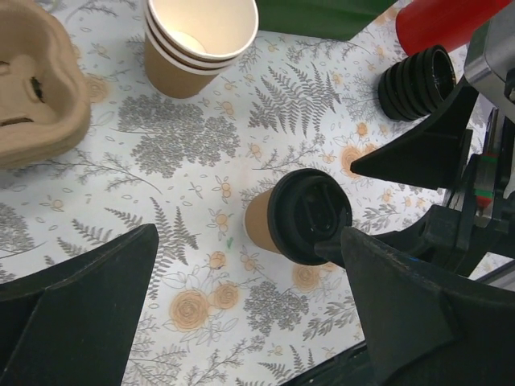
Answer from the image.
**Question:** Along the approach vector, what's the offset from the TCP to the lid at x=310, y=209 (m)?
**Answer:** Around 0.086 m.

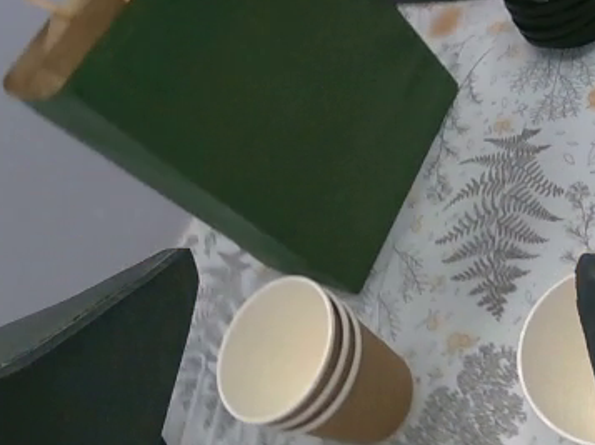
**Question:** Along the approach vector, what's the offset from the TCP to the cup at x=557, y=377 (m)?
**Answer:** Around 0.059 m.

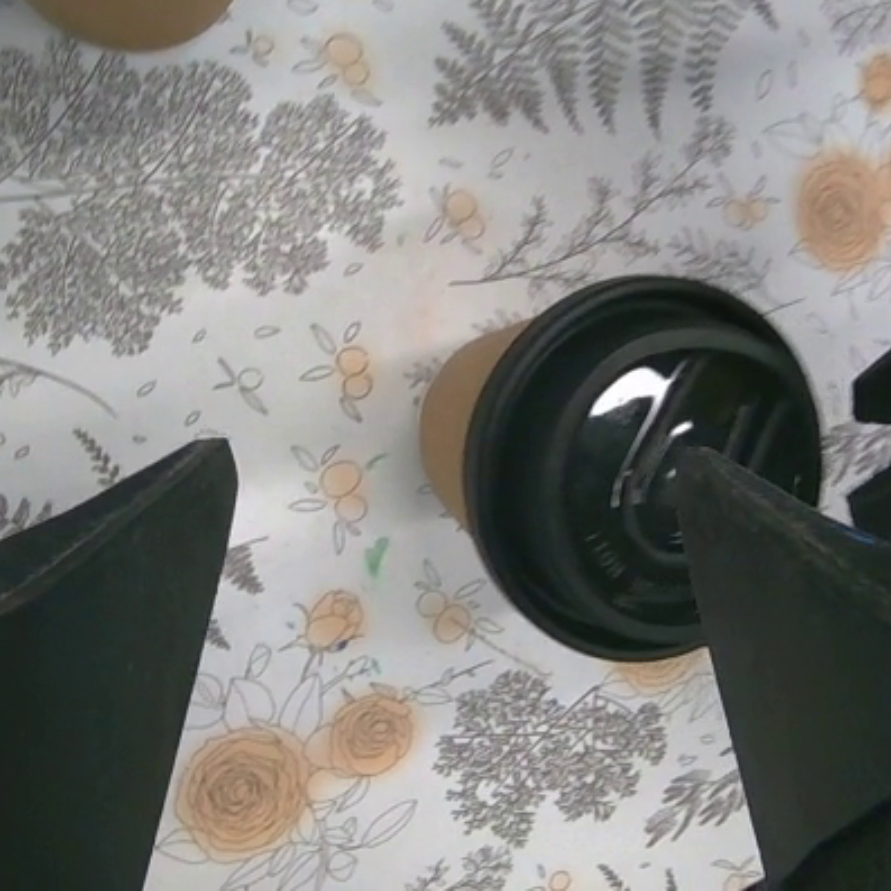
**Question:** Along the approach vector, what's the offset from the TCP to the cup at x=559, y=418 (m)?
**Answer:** Around 0.025 m.

